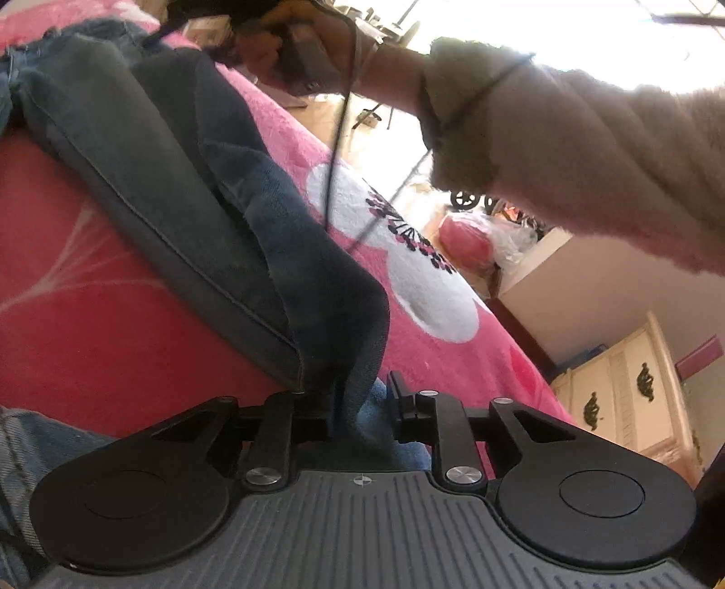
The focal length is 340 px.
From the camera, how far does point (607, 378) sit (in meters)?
0.775

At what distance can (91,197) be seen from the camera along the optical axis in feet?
0.483

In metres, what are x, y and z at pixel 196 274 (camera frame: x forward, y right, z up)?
(0.154, -0.083, 0.012)

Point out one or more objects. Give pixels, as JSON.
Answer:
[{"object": "fuzzy cream sleeve", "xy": [567, 150]}]

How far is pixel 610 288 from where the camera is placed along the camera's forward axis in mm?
934

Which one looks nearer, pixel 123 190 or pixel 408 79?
pixel 123 190

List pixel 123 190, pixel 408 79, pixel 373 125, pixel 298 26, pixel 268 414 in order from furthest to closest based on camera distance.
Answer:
pixel 373 125, pixel 408 79, pixel 298 26, pixel 123 190, pixel 268 414

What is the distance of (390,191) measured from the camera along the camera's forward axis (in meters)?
1.449

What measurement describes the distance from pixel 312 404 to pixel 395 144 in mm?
1916

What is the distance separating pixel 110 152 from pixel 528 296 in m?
1.235

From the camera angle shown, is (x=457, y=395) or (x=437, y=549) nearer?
(x=437, y=549)

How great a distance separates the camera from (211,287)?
0.155 meters

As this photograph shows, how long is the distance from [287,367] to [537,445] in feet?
0.401

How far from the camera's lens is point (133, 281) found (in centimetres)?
14.3

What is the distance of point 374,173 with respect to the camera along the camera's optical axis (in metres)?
1.457

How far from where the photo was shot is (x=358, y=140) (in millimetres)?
1565

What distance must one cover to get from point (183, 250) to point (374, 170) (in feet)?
4.715

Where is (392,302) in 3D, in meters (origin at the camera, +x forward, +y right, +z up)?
(0.236, 0.019, -0.003)
